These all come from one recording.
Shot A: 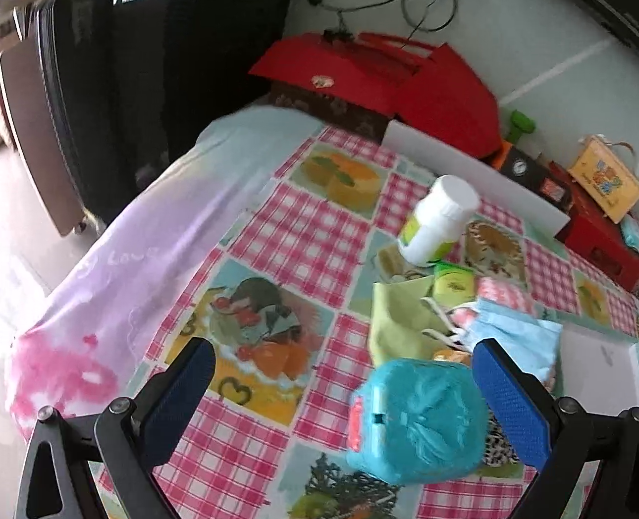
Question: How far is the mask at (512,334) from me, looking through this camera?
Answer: Around 8.6 in.

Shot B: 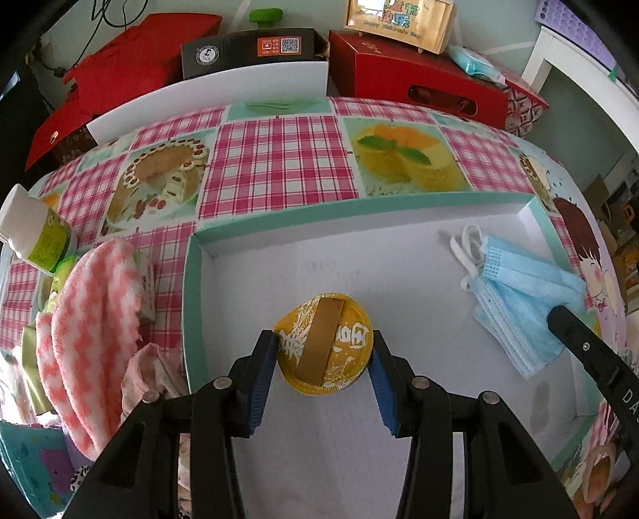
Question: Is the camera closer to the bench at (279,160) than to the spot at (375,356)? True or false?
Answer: False.

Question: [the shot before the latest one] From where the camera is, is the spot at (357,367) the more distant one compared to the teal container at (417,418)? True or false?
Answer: True.

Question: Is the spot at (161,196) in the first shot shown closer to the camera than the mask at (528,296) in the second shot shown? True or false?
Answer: False.

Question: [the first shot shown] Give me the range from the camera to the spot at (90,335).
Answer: Around 8.1 in.

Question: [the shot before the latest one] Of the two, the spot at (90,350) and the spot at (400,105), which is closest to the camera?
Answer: The spot at (90,350).

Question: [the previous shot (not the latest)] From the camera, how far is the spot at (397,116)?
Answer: Around 19.5 in.

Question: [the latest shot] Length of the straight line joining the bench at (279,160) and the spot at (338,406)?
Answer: Around 7.4 in.

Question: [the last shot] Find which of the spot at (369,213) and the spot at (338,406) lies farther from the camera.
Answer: The spot at (369,213).

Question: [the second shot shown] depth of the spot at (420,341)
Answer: Around 5.3 in.

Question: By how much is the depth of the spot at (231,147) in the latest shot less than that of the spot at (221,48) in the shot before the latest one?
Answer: 11.0 in.

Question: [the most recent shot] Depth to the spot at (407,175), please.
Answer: Around 7.5 in.

